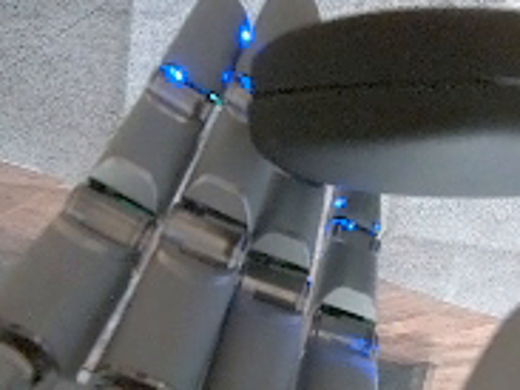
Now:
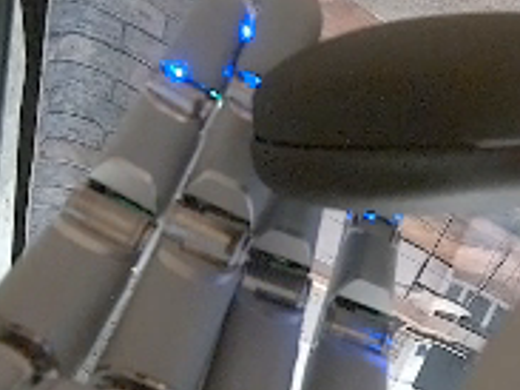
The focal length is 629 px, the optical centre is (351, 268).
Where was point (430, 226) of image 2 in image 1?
hidden
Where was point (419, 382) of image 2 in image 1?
out of view
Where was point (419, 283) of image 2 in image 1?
out of view
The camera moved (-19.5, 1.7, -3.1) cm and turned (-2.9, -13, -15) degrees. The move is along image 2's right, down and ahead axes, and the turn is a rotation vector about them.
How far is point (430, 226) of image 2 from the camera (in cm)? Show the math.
Match in image 1: hidden, so can't triangulate
Depth by eye ≈ 60.3 cm
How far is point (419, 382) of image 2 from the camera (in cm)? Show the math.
Match in image 1: out of view, so can't triangulate
Depth by eye ≈ 67.7 cm
